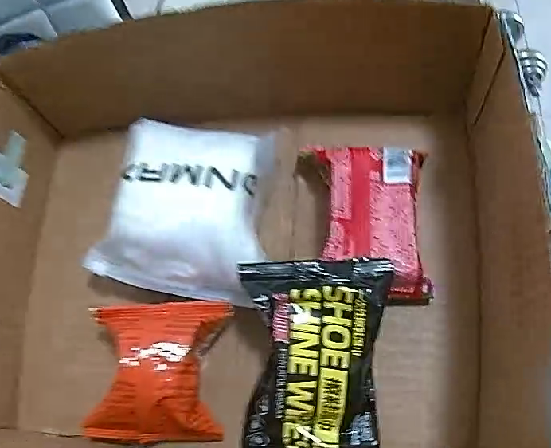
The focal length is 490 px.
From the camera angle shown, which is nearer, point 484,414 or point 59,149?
point 484,414

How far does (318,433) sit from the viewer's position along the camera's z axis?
225 mm

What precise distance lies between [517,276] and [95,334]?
0.235 metres

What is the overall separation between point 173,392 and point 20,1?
29.95 inches

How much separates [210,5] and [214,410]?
219 millimetres

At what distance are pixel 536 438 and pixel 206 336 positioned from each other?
0.173m

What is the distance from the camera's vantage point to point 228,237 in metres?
0.257

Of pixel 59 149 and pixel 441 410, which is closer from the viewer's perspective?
pixel 441 410

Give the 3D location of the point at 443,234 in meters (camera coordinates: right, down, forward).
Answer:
(0.091, 0.004, 0.258)

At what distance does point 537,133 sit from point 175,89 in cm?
21.0

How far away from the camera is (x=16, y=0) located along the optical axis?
0.689 metres

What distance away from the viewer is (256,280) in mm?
242

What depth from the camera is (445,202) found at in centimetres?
26.5

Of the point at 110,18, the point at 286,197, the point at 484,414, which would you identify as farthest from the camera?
the point at 110,18

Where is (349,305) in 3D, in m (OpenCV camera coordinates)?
(0.036, 0.039, 0.233)

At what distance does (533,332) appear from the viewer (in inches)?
6.66

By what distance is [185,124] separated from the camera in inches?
12.74

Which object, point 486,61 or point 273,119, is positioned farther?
point 273,119

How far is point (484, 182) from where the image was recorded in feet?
0.798

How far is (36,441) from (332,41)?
0.901 ft

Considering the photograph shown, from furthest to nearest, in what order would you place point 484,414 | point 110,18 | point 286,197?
point 110,18 > point 286,197 > point 484,414

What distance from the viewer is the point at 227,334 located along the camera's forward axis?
0.868 ft

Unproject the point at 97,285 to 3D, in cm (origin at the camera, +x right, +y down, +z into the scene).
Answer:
(-11.0, 3.5, 29.0)
